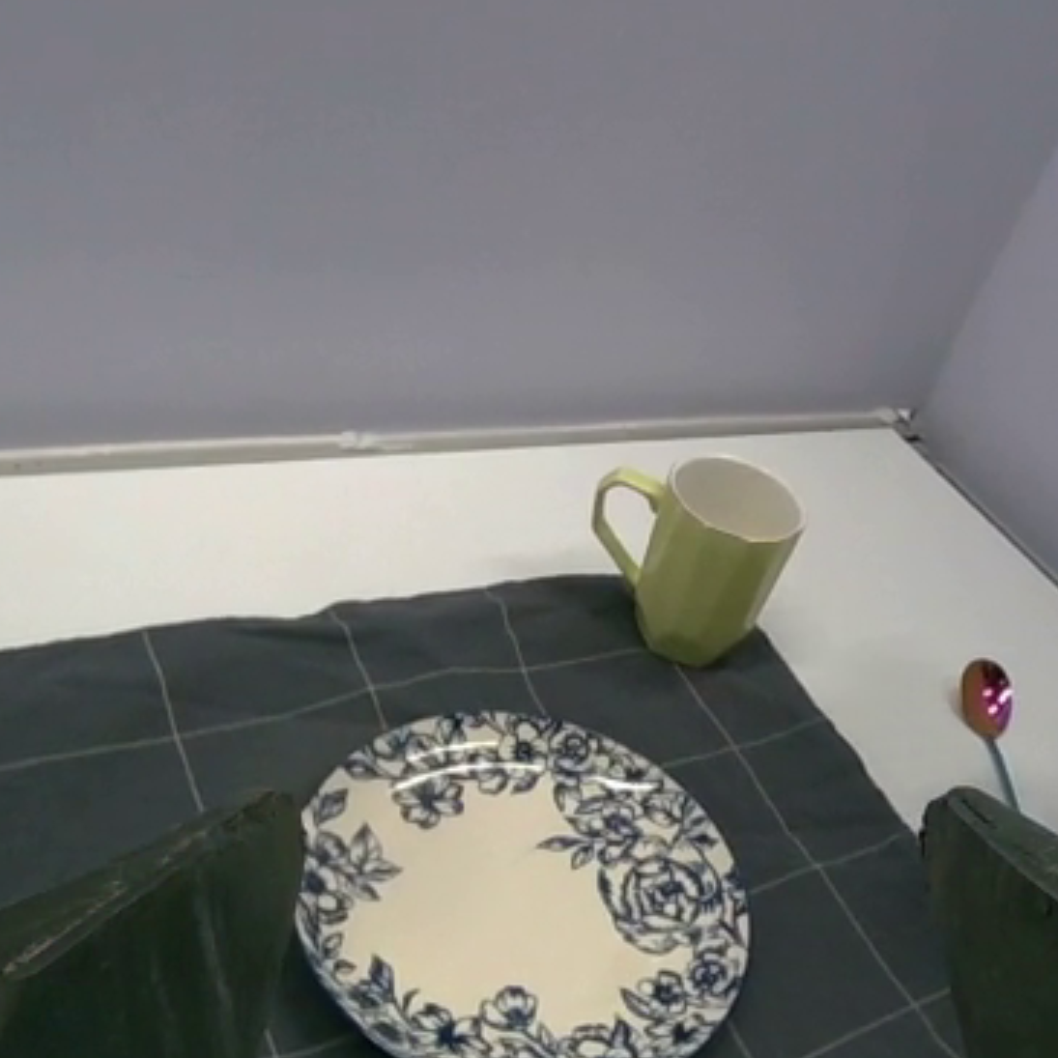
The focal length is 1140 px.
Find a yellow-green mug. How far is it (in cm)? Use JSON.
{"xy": [729, 523], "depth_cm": 66.9}
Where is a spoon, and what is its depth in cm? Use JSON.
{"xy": [986, 697], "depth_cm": 74.2}
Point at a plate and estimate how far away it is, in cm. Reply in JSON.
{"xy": [523, 905], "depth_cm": 53.1}
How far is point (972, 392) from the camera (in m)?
1.025
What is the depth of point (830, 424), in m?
0.996
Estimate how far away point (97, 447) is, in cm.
68.7
